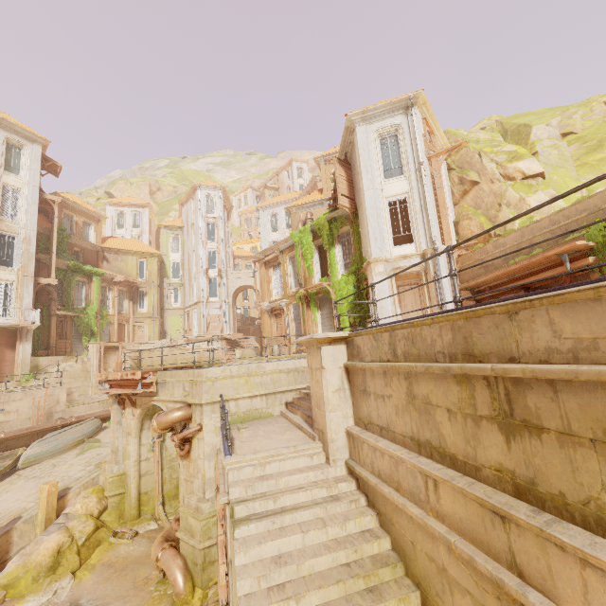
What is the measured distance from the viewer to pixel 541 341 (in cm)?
296

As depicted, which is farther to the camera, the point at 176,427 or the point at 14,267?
the point at 14,267

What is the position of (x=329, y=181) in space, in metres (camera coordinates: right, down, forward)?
(2.27, -10.61, 26.42)

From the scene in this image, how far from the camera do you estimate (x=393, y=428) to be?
5469mm

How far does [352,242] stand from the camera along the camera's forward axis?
19.4 m

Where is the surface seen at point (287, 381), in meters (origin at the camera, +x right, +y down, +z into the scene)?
(-0.60, 3.00, 11.63)

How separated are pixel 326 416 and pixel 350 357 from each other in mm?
1443

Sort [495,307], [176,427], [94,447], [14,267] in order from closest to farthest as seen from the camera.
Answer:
[495,307], [176,427], [94,447], [14,267]

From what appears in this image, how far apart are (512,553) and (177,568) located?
956 cm

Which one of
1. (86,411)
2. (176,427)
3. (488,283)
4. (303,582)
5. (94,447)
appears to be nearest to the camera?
(303,582)

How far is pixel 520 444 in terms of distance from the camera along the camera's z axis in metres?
3.20

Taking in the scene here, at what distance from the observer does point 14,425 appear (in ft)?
57.3

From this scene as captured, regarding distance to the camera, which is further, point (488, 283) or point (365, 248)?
point (365, 248)

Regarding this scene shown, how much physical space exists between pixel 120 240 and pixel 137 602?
3906cm

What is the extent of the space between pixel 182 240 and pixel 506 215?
4022 cm

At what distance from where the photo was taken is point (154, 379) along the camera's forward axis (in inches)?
472

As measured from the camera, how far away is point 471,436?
382cm

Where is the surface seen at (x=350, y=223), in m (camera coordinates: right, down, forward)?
(3.07, -5.08, 19.45)

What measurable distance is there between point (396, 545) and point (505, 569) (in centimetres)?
243

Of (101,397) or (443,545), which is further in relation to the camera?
(101,397)

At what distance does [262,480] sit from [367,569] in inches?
95.4

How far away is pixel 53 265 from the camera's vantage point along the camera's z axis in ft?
85.3

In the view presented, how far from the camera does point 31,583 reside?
9.84 m
